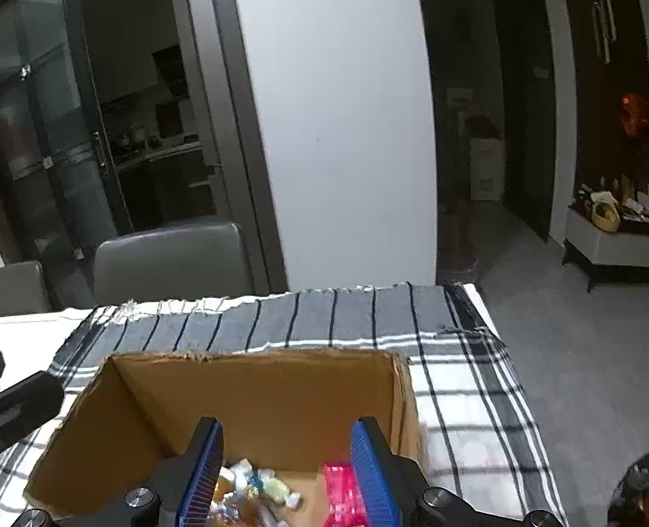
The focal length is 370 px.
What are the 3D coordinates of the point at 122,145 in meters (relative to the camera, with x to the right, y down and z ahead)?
(-1.992, -1.283, 3.295)

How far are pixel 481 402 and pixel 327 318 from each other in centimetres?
25.8

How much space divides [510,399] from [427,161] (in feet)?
3.37

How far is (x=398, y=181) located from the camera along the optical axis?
1.28 metres

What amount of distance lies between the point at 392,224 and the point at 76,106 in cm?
141.7

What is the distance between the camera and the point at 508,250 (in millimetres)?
2331

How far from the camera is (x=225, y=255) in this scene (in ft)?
2.19

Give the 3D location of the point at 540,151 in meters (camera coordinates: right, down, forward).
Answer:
(1.590, -0.882, 2.346)

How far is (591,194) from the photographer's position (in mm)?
1718

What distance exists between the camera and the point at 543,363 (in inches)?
53.88

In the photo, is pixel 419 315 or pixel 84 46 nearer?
pixel 419 315

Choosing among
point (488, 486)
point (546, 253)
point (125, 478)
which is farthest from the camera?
point (546, 253)

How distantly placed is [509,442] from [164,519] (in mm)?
358

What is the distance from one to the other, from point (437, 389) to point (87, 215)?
67.57 inches

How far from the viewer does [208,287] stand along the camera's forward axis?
669 millimetres

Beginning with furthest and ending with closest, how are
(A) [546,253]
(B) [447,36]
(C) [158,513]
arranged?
(B) [447,36]
(A) [546,253]
(C) [158,513]

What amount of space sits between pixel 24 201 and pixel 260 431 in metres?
1.96

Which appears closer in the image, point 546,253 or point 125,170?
point 546,253

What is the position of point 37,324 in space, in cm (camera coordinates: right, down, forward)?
(-63.1, 10.9, 64.1)

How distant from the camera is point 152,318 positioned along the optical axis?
596mm

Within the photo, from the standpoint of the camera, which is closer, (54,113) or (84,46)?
(84,46)

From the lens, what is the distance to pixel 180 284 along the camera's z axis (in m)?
0.68

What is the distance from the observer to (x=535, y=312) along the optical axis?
1.68m
